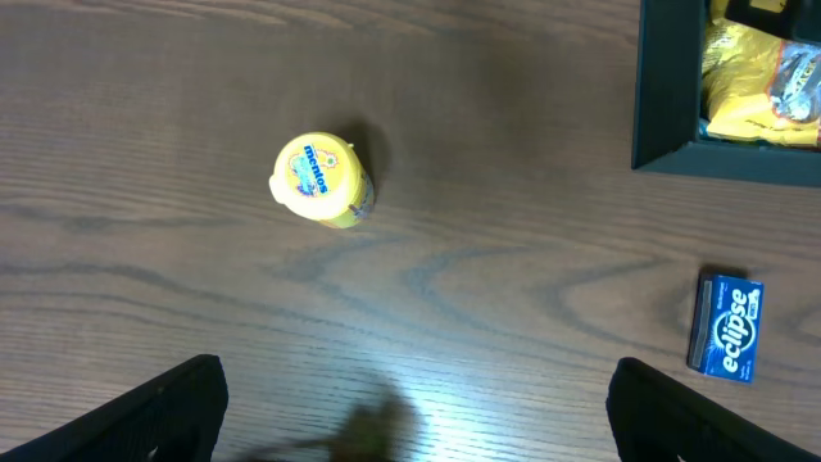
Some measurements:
Fingertips to the small yellow mint tub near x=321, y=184: how far?
[1] 9.8cm
[2] 18.7cm
2

